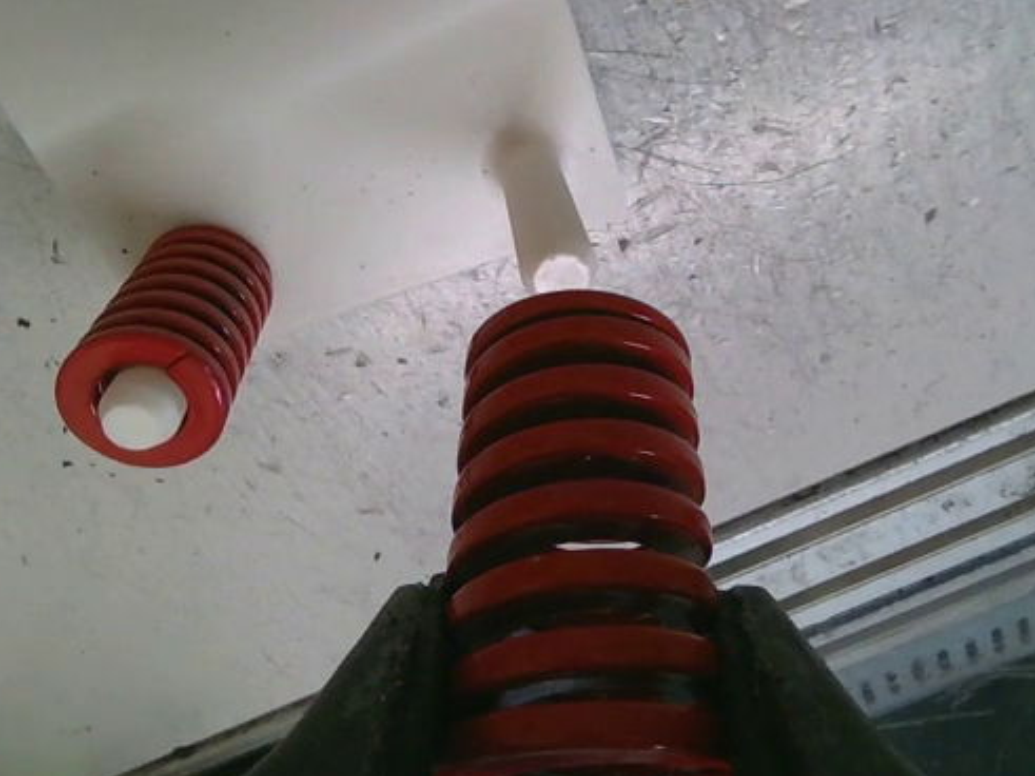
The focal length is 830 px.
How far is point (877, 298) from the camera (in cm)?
24.2
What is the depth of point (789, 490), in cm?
27.6
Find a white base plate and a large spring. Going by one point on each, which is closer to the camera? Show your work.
White base plate: pixel (275, 36), depth ≈ 17.2 cm
Large spring: pixel (584, 597), depth ≈ 8.1 cm
Compare the depths: 8.1 < 17.2
Closer to the camera: large spring
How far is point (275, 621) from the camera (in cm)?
27.1
